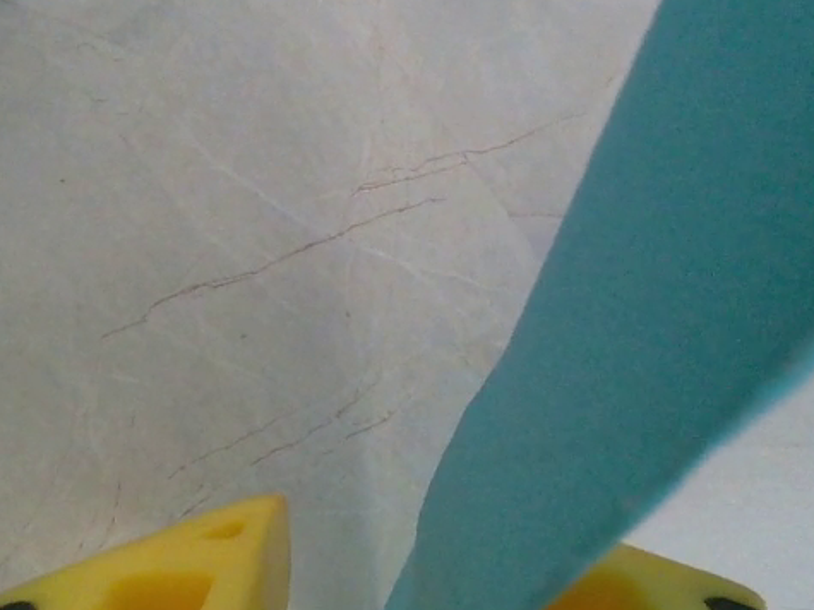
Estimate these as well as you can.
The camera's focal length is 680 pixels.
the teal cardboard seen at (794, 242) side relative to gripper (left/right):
Right.
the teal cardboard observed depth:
4.0 cm.
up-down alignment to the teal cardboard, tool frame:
Up: 5.7 cm.
